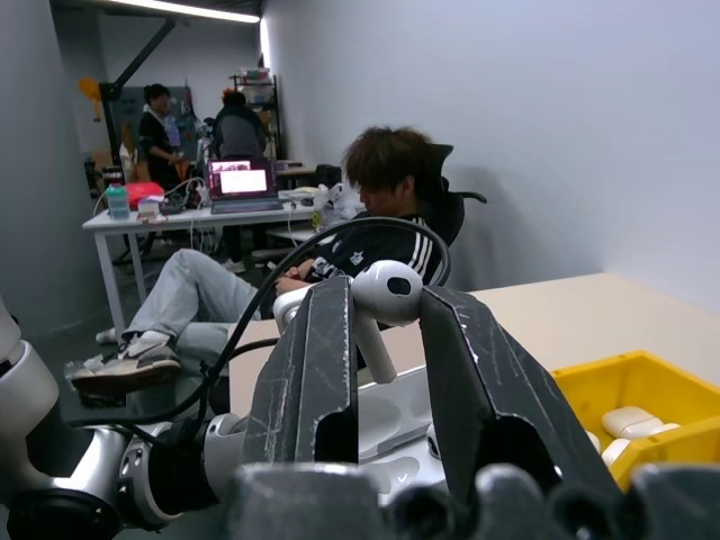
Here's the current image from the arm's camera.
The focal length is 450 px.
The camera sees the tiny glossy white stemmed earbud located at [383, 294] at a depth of 0.10 m.
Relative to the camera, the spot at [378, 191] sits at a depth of 1.17 m.
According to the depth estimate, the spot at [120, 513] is 0.29 m from the camera.
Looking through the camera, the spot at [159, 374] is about 1.01 m away.
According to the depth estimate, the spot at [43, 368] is 0.27 m from the camera.
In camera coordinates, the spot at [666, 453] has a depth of 0.33 m.
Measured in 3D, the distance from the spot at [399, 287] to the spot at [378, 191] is 1.09 m.
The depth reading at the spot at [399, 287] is 0.10 m.
